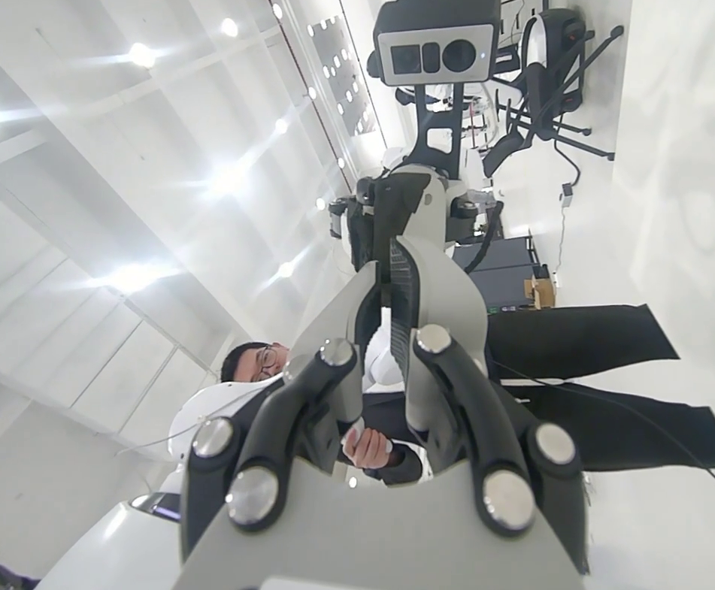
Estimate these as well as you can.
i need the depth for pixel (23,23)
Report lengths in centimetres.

I'd estimate 283.4 centimetres.

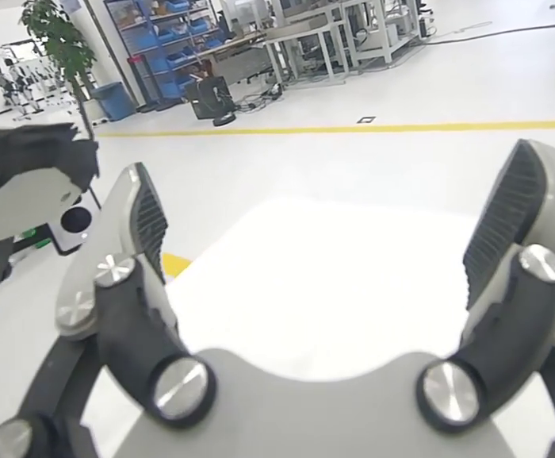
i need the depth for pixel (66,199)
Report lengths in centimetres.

I'd estimate 17.0 centimetres.

